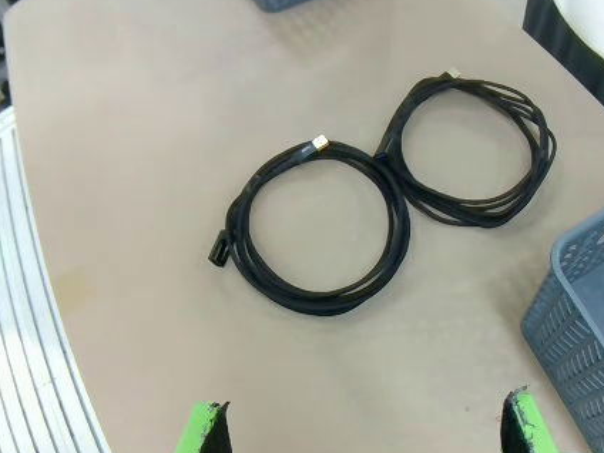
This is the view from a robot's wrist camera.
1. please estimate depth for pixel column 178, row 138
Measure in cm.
53.7 cm
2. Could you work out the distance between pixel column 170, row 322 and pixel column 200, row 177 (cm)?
15.0 cm
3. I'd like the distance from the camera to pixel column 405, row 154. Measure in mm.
490 mm
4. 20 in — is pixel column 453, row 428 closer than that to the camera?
yes
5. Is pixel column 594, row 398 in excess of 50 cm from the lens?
no
